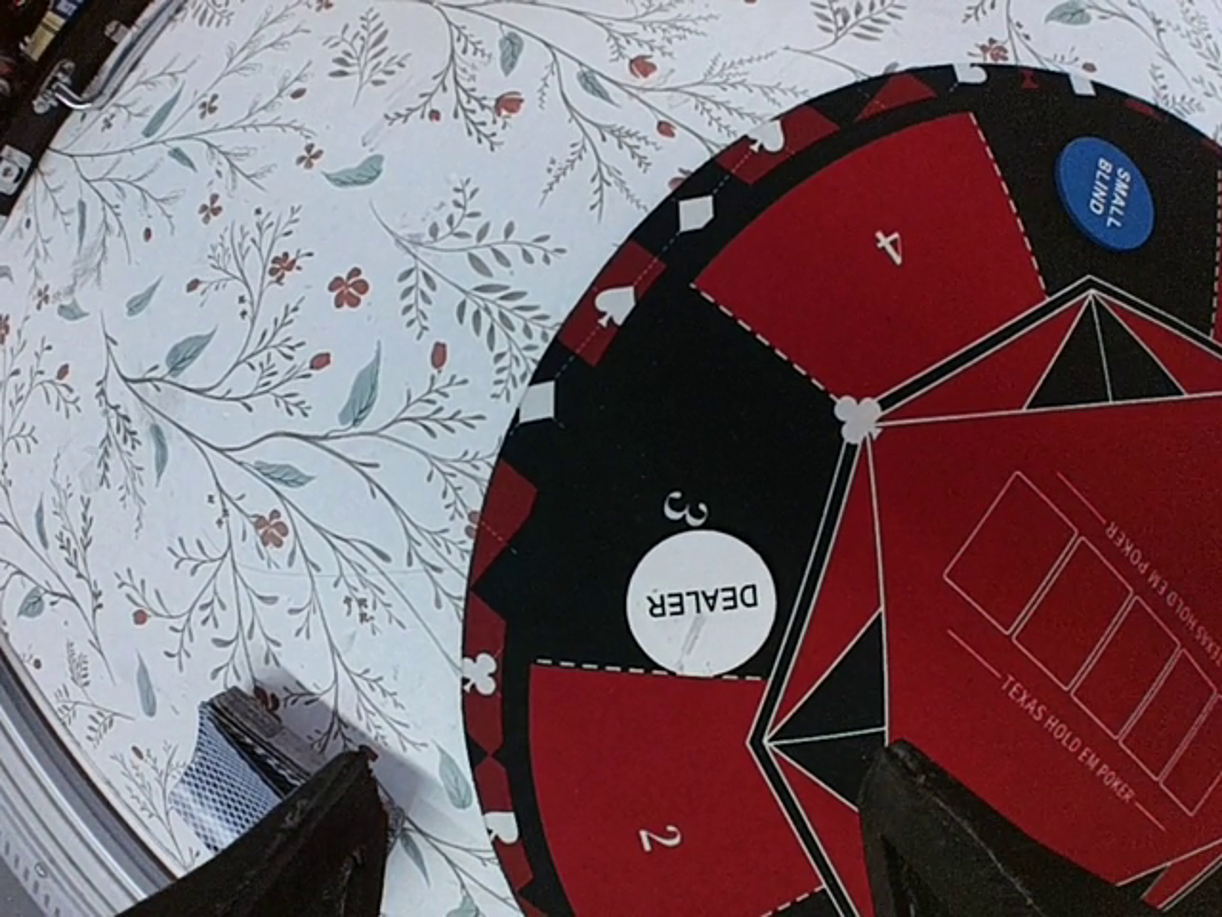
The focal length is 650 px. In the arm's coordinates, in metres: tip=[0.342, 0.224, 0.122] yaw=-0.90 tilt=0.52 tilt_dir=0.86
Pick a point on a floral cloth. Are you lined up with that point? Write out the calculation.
Floral cloth: at (294, 268)
Where the gripper would land: (657, 643)
Gap right in the image ≈ -0.139 m
Gap up in the image ≈ 0.138 m
Image right, in the arm's axes = (cos(yaw), sin(yaw)) = (cos(-0.90), sin(-0.90)) = (0.622, -0.783)
Image up, in the arm's axes = (-sin(yaw), cos(yaw)) = (0.783, 0.622)
Move = gap right × image right + gap up × image up = -0.139 × (0.622, -0.783) + 0.138 × (0.783, 0.622) = (0.022, 0.195) m
New position = tip + move = (0.342, 0.224) + (0.022, 0.195) = (0.364, 0.419) m
Distance to move = √(0.022² + 0.195²) = 0.196 m
Lined up (within 0.02 m)? 0.196 ≥ 0.02, so no
